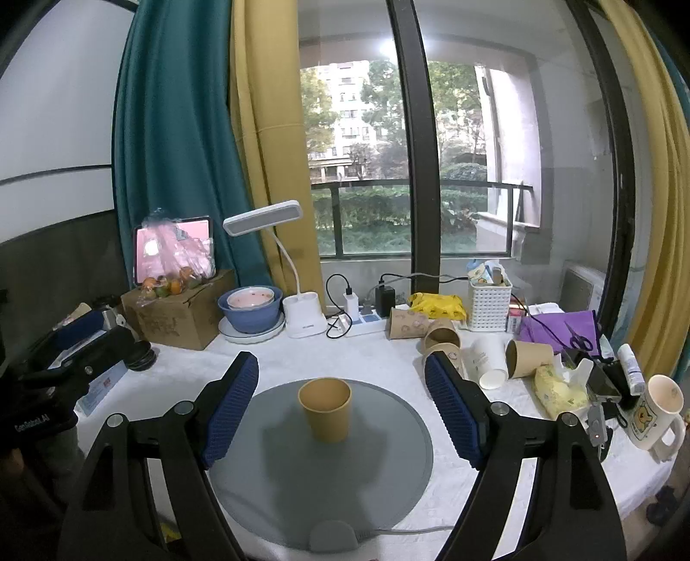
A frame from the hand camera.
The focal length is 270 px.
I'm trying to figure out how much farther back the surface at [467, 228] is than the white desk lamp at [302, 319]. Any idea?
Relative to the white desk lamp at [302, 319], the surface at [467, 228] is further back by 10.4 inches.
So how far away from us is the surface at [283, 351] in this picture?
Seen from the camera, the surface at [283, 351] lies at a depth of 21.7 inches.
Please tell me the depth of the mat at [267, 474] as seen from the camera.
Measured from the camera, the mat at [267, 474] is 10.4 inches away.
